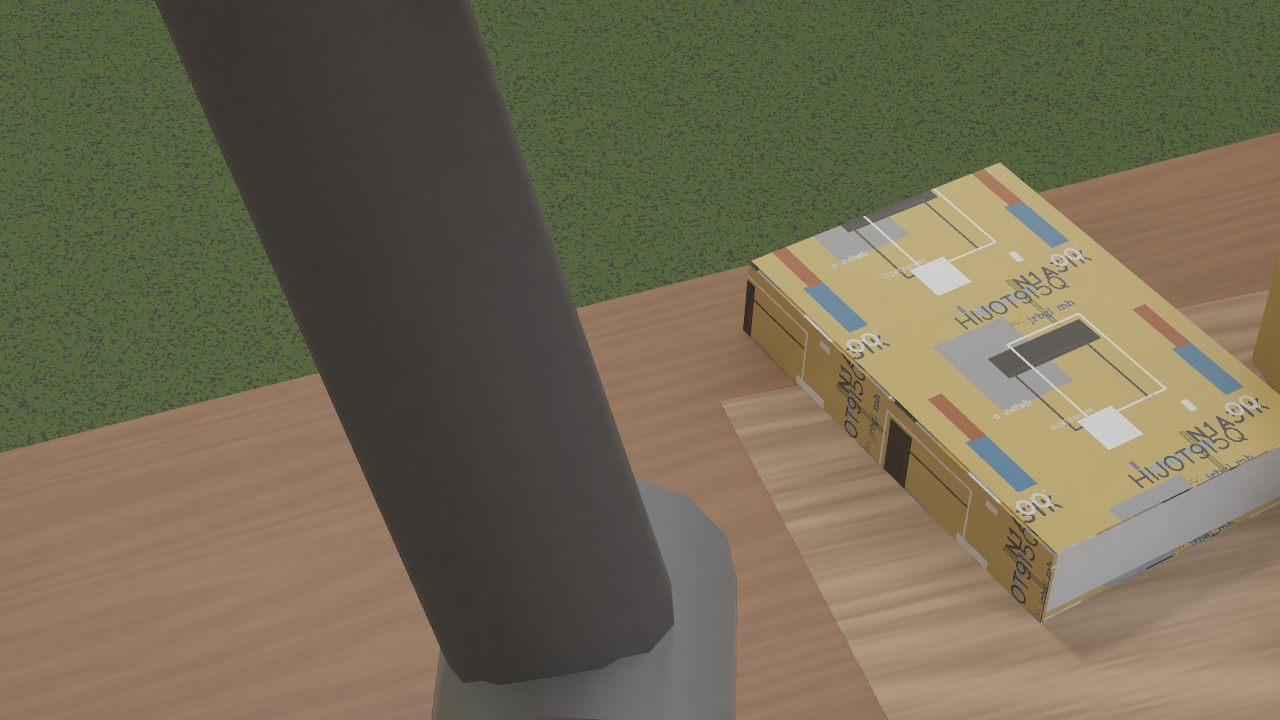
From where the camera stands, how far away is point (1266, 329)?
3.272ft

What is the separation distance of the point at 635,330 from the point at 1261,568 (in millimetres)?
256

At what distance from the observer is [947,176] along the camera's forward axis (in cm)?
264.1

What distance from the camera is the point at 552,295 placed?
0.64 metres

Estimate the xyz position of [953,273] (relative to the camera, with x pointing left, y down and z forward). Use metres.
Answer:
(-0.120, -0.033, 0.991)

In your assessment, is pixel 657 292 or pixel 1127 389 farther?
pixel 657 292

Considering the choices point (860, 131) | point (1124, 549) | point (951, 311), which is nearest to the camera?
point (1124, 549)

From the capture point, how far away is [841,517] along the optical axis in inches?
36.95

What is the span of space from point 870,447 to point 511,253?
363mm

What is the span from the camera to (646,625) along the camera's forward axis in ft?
2.33

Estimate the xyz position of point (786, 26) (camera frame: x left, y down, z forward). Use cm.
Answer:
(-16.1, -36.6, 283.1)

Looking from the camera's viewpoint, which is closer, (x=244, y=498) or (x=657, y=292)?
(x=244, y=498)

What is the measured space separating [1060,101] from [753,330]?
180.6 centimetres

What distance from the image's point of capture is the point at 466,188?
60.4 cm

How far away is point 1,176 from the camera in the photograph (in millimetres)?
2577

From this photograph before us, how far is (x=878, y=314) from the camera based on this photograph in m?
0.97

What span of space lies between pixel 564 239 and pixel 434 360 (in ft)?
6.29

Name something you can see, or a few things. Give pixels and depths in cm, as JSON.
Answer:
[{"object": "book", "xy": [1021, 386], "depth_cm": 94.4}]
